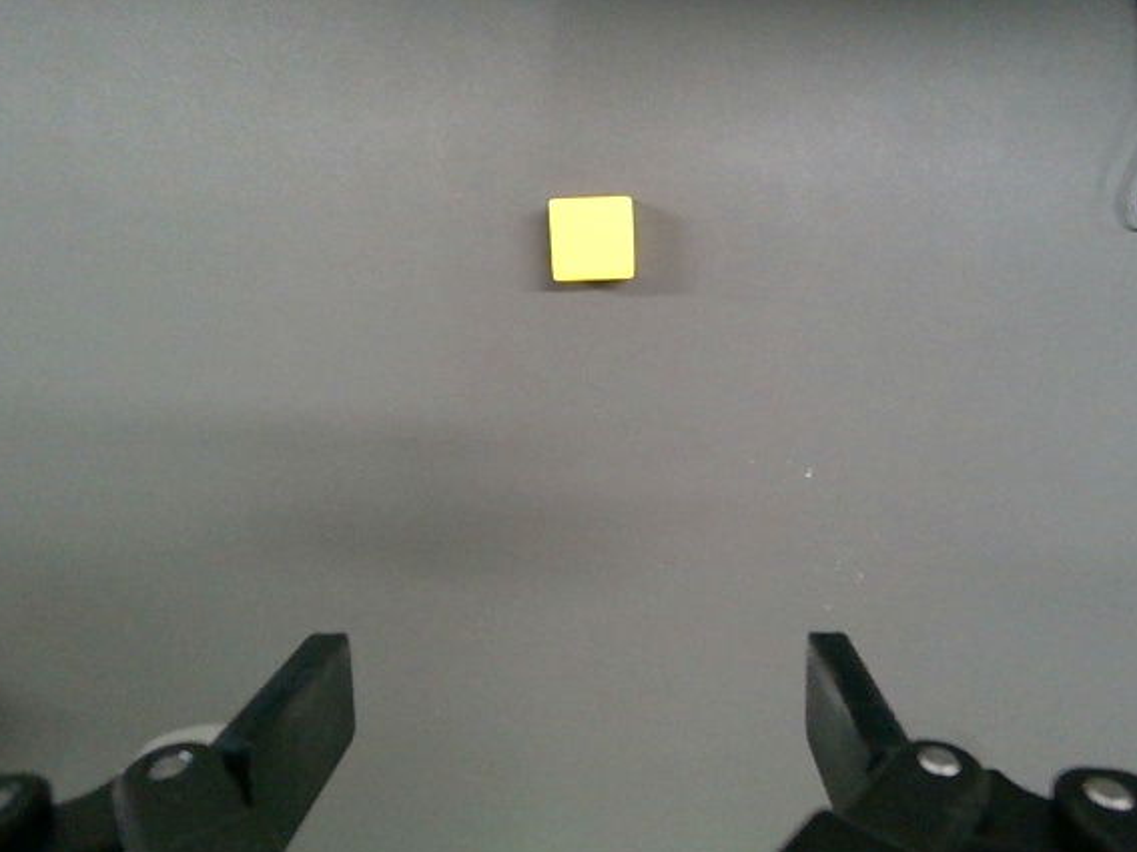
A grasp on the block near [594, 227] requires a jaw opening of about five centimetres.
